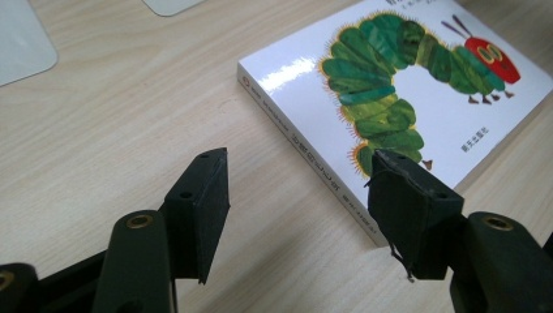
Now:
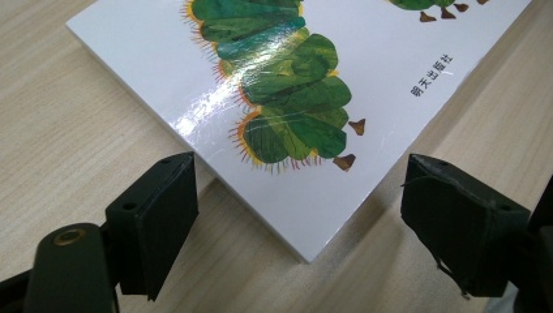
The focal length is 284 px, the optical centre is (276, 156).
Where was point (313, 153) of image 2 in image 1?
hidden
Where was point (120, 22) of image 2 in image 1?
[279, 71]
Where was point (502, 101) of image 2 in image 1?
[525, 170]
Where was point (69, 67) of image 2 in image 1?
[232, 92]
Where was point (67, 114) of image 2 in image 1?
[231, 125]
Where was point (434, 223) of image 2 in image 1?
on the gripper
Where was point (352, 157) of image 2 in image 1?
hidden
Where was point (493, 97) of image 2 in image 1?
[519, 166]
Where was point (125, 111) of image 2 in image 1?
[270, 130]
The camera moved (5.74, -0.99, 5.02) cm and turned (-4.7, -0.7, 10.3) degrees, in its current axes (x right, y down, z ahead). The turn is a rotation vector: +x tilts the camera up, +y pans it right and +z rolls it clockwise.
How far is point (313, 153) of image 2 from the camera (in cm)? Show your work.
In image 1: hidden, so can't triangulate
Estimated depth ≈ 9.2 cm
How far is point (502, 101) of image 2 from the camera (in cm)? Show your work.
In image 1: (525, 170)
Lens distortion: small
With the camera's turn undone = (525, 170) rotated by (4.7, 0.7, -10.3) degrees = (529, 101)
Shift in x = 529 − 502 = 27 px
Pixels from centre = 529 − 276 = 253 px
Depth = (focal length × move right − pixels from centre × move ahead) / shift = (284 × 5.74 − 253 × 5.02) / 27 = (1630.16 − 1270.06) / 27 = 360.1 / 27 = 13.3 cm
